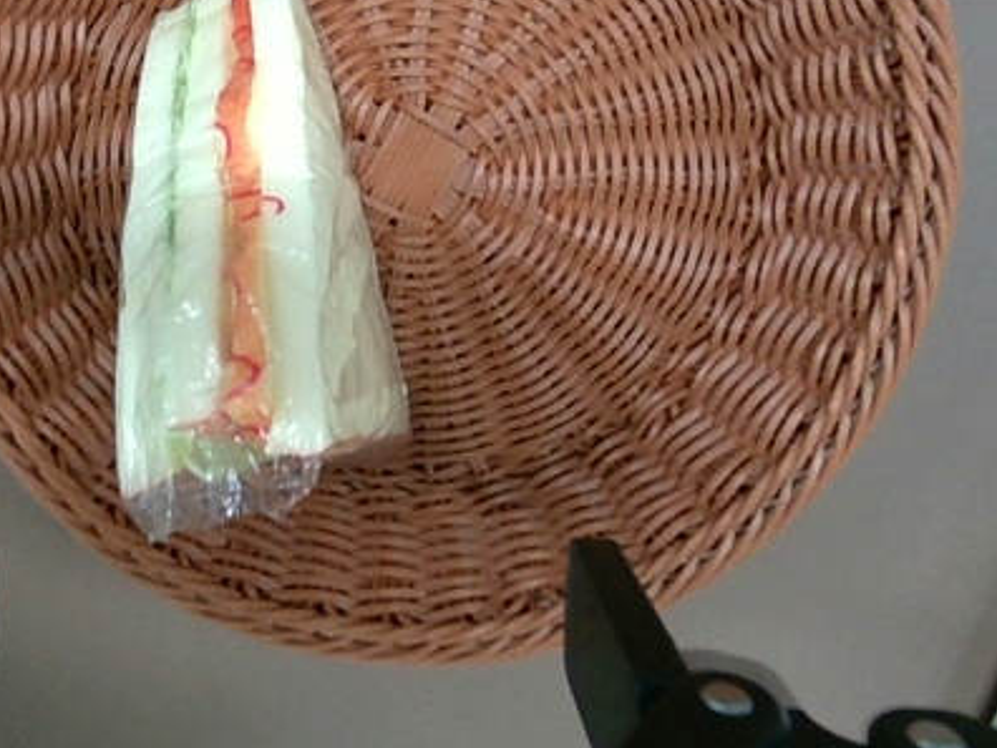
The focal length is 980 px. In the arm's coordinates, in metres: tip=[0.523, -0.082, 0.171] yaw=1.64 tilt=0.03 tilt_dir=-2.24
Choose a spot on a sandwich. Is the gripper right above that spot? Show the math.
Sandwich: at (240, 265)
Spot straight below the gripper: (306, 451)
Gap right in the image: about -0.015 m
Gap up in the image: about 0.037 m
Image right, in the arm's axes = (cos(yaw), sin(yaw)) = (cos(1.64), sin(1.64)) = (-0.069, 0.998)
Image up, in the arm's axes = (-sin(yaw), cos(yaw)) = (-0.998, -0.069)
Move = gap right * image right + gap up * image up = -0.015 * (-0.069, 0.998) + 0.037 * (-0.998, -0.069) = (-0.036, -0.018) m
Goal = tip + move = (0.523, -0.082) + (-0.036, -0.018) = (0.487, -0.100) m
Distance to move = sqrt((-0.036)^2 + (-0.018)^2) = 0.040 m
Lined up (within 0.02 m)? 0.040 >= 0.02, so no
